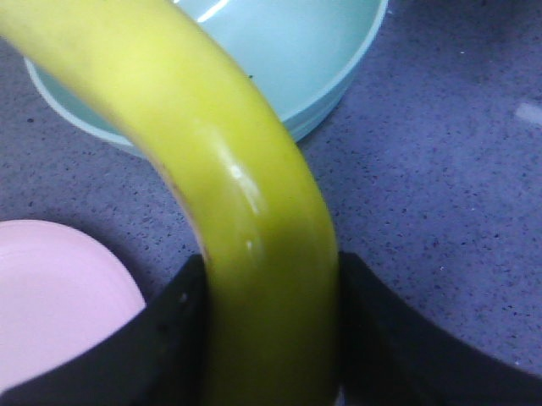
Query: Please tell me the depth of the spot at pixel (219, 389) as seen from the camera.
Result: 5.4 cm.
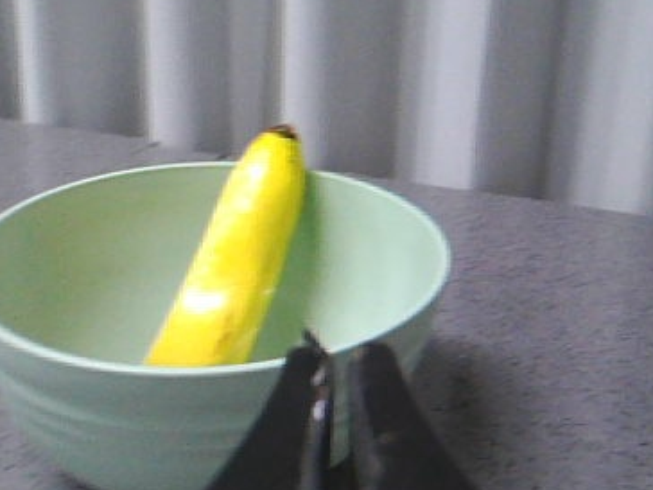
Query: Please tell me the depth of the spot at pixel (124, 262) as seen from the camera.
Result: 44.1 cm.
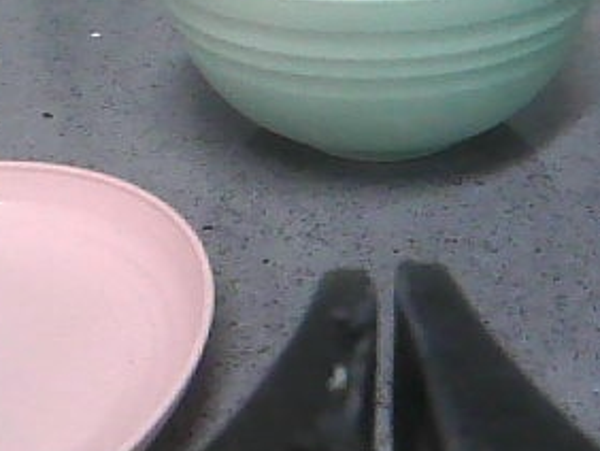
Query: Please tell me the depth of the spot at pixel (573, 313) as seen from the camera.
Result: 35.6 cm.
